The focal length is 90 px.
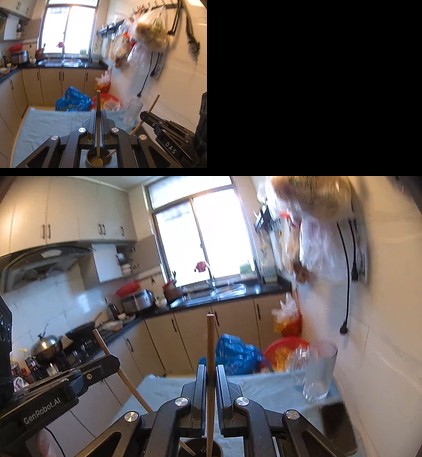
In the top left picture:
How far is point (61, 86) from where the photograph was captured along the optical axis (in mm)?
1307

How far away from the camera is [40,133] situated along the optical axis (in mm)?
304

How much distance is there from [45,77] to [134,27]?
4.341 feet

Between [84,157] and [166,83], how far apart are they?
602mm

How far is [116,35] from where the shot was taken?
3.373ft

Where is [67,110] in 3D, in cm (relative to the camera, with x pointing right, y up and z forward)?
(-31.7, -22.8, 72.4)

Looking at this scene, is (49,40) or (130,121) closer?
(130,121)

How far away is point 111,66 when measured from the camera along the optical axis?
1290mm

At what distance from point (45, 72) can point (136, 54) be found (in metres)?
1.24

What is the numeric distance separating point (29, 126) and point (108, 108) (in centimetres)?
73.5

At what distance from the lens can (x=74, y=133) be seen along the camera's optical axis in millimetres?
73

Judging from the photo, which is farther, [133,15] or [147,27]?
[133,15]

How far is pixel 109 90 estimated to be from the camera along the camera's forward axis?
1.34m

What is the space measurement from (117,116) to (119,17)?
3.102 feet

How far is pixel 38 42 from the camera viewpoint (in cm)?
131.7

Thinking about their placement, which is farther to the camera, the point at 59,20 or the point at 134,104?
the point at 59,20

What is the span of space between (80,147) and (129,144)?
1.73 inches

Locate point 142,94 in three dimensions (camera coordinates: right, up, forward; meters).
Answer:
(0.323, -0.081, 0.683)

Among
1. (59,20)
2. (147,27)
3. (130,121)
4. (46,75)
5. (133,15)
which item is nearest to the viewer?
(147,27)

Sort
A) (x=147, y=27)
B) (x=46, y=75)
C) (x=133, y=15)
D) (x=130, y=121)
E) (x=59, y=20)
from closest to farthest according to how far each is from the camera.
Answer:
(x=147, y=27)
(x=130, y=121)
(x=133, y=15)
(x=46, y=75)
(x=59, y=20)

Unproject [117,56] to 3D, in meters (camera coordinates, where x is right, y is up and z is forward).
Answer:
(0.150, 0.281, 0.873)

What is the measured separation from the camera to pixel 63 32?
4.910 feet

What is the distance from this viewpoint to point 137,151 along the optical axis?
0.198 feet
